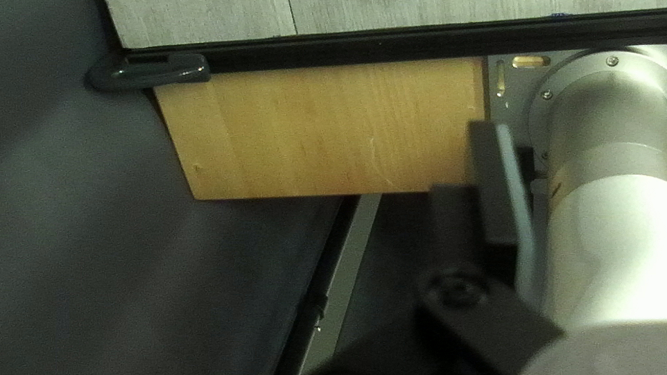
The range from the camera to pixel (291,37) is 607 mm.
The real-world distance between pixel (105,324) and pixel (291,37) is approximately 264 mm.
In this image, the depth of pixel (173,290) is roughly 678 mm.
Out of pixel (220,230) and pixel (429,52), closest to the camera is pixel (429,52).
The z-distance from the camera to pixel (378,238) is 984 mm.
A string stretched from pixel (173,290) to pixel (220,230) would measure 98 mm.
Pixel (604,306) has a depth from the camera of 335 mm.
